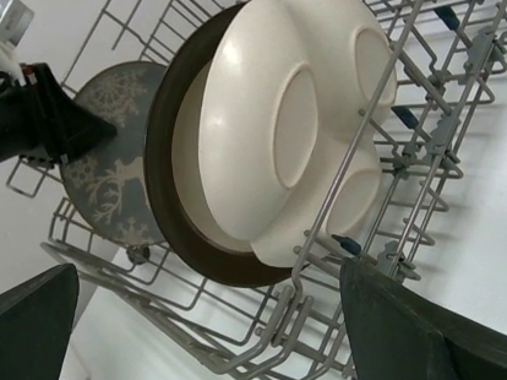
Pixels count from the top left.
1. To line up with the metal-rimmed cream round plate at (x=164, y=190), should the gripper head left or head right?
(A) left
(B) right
(A) left
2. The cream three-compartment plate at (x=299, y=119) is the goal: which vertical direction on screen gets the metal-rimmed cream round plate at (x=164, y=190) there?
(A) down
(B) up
(B) up
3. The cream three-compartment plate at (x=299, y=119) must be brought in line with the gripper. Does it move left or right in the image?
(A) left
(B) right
(A) left
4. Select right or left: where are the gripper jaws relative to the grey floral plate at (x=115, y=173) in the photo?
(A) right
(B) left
(A) right
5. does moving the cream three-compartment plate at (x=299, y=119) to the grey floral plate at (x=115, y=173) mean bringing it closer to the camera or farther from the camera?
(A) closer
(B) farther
(B) farther
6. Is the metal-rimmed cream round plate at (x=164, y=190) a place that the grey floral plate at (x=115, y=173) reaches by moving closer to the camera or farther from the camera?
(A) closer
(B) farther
(A) closer
